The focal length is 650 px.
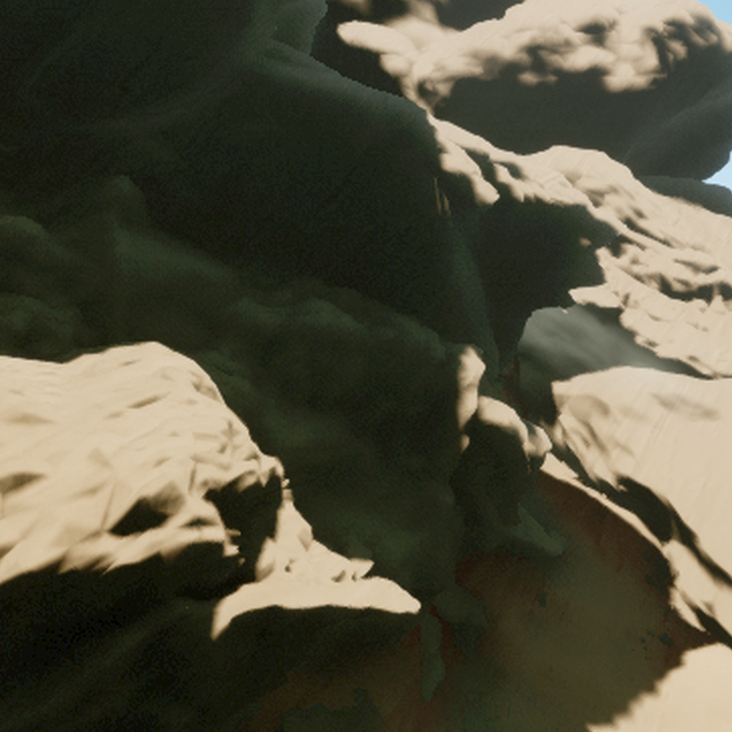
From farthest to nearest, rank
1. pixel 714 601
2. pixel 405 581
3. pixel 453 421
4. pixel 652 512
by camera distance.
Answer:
pixel 652 512 → pixel 714 601 → pixel 453 421 → pixel 405 581

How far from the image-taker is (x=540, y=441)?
31370 mm

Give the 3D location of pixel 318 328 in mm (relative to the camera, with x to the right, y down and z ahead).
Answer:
(-1778, -1587, 24899)

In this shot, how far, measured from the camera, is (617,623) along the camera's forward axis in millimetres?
37513

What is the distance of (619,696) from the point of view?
110 feet

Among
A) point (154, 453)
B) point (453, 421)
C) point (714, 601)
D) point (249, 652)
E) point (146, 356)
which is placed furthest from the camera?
point (714, 601)

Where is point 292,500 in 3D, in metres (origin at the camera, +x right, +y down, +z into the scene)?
(-2.01, 3.56, 19.01)

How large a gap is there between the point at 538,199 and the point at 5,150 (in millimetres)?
27749

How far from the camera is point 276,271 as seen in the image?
90.9ft

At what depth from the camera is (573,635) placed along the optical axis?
3577 centimetres

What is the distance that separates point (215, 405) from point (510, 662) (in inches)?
909

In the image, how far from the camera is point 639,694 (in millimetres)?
33970

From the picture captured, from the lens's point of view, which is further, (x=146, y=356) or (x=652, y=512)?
(x=652, y=512)

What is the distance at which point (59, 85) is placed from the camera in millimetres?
21831

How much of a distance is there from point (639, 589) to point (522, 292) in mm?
18687

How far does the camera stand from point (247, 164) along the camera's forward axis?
87.5 ft

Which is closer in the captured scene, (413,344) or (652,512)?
(413,344)

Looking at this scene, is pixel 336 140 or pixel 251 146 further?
pixel 336 140

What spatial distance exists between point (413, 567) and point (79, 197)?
1707cm

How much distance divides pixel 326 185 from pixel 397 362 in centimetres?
912

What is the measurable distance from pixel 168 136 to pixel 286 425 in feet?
51.8

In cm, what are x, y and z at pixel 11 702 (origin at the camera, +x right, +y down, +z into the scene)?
(-609, 563, 1256)

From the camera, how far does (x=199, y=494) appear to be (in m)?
14.4
